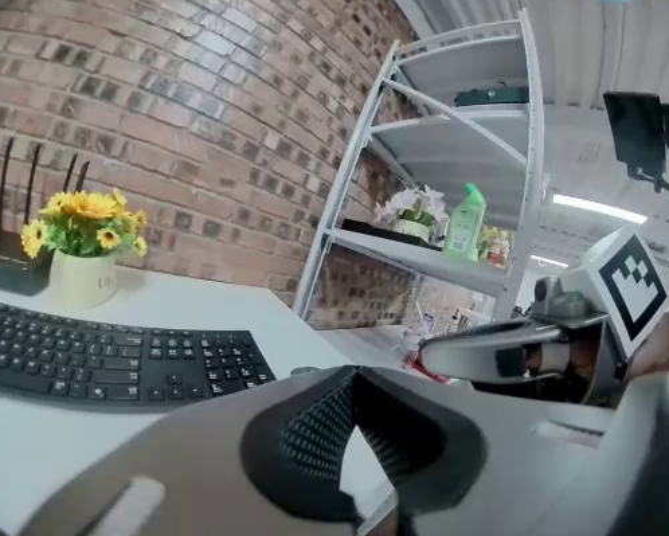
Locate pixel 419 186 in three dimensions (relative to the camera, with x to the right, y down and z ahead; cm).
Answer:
(46.0, -45.0, 100.0)

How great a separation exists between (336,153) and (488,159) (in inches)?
21.28

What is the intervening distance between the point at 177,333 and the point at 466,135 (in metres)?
0.815

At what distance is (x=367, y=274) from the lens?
3.258 ft

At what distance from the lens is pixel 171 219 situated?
1.448 ft

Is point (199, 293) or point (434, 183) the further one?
point (434, 183)

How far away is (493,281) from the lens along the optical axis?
312mm

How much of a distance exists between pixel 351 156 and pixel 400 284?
2.775ft

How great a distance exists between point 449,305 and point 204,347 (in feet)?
8.228

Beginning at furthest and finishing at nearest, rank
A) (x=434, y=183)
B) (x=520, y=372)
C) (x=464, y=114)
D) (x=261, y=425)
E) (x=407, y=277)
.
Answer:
(x=407, y=277)
(x=434, y=183)
(x=464, y=114)
(x=520, y=372)
(x=261, y=425)

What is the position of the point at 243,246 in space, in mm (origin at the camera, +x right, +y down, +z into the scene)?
(-273, -64, 588)

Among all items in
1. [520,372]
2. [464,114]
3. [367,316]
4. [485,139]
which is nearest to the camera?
[520,372]

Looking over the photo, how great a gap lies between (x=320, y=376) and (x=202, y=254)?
0.562 metres

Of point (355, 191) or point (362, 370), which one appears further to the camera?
point (355, 191)

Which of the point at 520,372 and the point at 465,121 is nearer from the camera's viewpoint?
the point at 520,372

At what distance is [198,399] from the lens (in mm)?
159

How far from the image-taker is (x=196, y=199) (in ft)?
1.539

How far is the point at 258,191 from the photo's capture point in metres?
0.568

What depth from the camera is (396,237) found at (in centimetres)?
55.5

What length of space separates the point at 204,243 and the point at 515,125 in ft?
2.895

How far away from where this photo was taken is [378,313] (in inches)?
45.51

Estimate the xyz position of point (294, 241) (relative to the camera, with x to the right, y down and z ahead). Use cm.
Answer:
(-13.7, -9.3, 69.4)

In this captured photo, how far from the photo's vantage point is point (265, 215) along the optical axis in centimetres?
60.3
